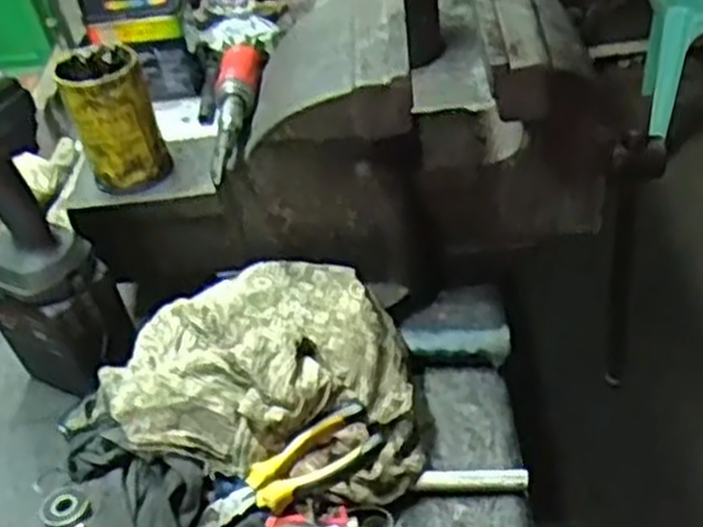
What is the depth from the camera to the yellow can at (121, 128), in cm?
83.1
